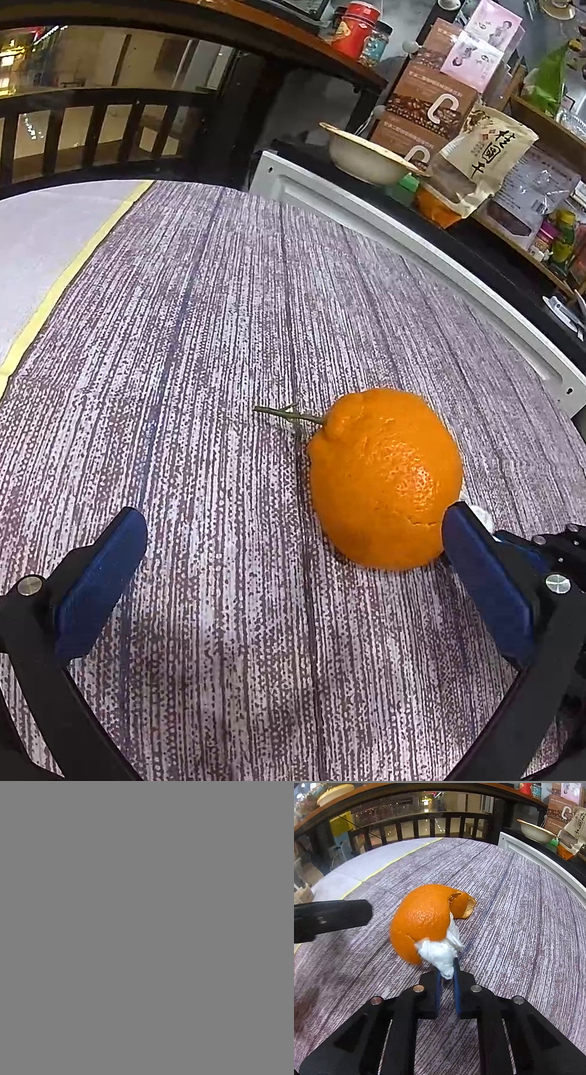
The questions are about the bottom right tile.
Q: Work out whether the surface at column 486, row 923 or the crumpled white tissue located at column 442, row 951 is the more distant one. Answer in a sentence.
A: The farther one is the surface at column 486, row 923.
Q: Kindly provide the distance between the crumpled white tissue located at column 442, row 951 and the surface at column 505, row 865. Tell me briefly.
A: Around 28.3 cm.
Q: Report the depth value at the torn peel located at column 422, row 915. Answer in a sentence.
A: The depth is 11.2 cm.
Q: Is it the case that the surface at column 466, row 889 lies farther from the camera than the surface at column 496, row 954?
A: yes
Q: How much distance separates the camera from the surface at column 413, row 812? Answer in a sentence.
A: The surface at column 413, row 812 sits about 82.6 cm away.
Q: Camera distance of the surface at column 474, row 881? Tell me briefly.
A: Depth: 23.0 cm.
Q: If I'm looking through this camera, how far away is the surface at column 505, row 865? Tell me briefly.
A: Estimated at 27.7 cm.
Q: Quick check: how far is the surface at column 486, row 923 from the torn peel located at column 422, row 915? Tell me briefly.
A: Somewhere around 9.4 cm.
